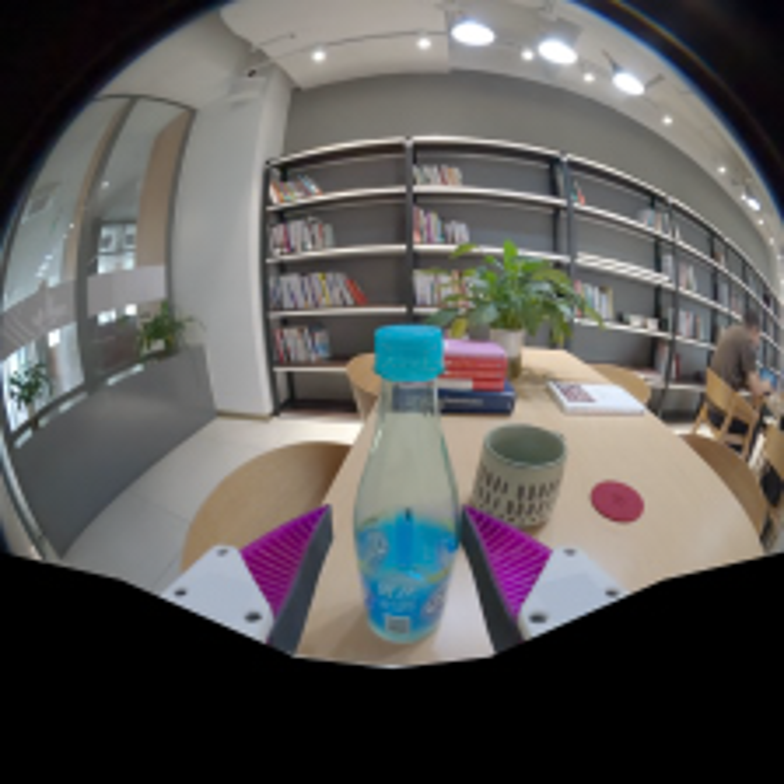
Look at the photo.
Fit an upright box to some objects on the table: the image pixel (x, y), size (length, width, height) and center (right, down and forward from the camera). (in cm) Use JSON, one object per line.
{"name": "clear bottle", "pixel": [407, 512], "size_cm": [5.5, 3.3, 22.4], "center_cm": [0.8, 8.6, 15.0]}

